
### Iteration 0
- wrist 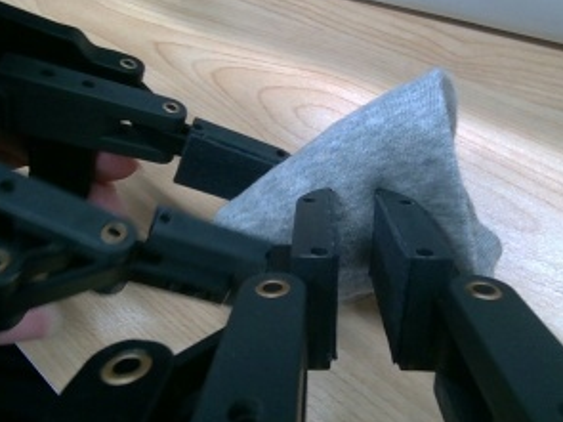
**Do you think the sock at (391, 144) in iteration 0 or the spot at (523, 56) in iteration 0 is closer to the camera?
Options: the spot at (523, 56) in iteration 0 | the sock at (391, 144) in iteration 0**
the sock at (391, 144) in iteration 0


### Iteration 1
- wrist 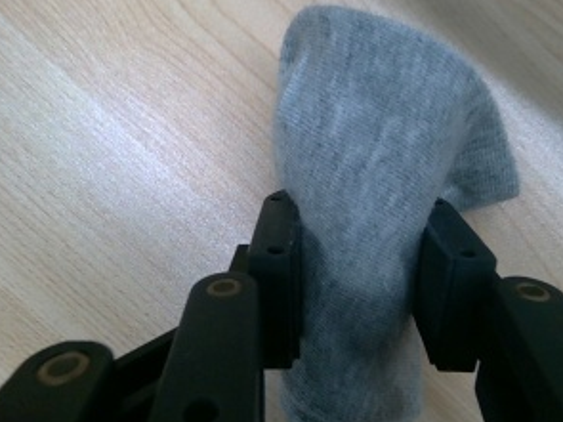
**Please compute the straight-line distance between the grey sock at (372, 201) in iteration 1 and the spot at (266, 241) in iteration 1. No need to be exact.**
2 centimetres

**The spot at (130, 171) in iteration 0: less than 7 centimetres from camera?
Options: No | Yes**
No

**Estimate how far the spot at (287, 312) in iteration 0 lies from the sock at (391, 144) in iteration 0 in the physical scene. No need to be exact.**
4 centimetres

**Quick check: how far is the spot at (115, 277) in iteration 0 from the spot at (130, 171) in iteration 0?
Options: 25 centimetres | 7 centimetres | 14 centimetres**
7 centimetres

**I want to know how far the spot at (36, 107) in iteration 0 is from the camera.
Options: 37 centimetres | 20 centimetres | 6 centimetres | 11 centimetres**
11 centimetres

